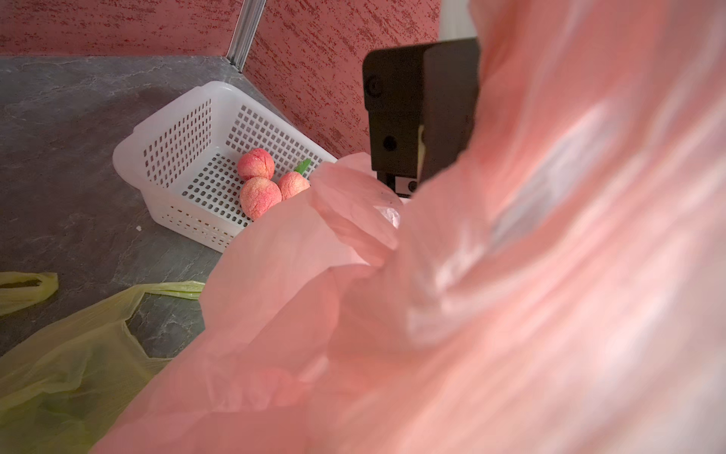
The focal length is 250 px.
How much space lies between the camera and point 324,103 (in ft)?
2.337

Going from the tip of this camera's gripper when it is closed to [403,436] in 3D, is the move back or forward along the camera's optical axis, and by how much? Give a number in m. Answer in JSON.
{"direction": "back", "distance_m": 0.053}

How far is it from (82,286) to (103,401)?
0.373 feet

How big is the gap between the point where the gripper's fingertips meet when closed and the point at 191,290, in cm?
30.7

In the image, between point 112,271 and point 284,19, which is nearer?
point 112,271

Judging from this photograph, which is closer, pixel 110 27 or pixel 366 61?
pixel 366 61

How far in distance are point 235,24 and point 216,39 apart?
2.50 inches

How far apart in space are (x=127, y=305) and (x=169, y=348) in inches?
2.43

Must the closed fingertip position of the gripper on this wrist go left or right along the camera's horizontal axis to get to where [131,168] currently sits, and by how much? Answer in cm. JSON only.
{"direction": "left", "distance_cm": 23.9}

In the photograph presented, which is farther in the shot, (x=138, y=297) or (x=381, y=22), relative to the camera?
(x=381, y=22)

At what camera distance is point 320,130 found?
75.5 centimetres

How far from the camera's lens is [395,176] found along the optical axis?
125mm

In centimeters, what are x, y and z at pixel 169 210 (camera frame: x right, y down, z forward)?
(-22.9, -1.7, 30.6)

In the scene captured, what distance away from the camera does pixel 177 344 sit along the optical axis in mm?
290

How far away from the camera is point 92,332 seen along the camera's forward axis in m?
0.231

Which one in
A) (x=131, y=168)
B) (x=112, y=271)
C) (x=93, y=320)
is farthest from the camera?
(x=112, y=271)

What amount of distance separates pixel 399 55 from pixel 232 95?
437 mm

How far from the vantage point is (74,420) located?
211 millimetres

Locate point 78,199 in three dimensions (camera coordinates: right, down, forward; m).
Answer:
(-0.337, -0.029, 0.304)

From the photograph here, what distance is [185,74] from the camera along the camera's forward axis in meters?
0.535

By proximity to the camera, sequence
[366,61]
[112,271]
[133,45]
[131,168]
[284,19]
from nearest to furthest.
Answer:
[366,61]
[131,168]
[112,271]
[133,45]
[284,19]

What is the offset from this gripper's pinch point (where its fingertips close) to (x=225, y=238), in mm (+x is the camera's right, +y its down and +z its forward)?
(-177, -35, 240)

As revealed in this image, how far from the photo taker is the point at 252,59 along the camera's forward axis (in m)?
0.718

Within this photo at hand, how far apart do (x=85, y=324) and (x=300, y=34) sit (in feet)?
2.266

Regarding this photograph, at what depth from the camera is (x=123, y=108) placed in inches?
15.94

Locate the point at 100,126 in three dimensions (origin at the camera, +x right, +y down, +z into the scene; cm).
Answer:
(-37.5, -13.4, 36.7)

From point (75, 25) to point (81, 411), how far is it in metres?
0.513
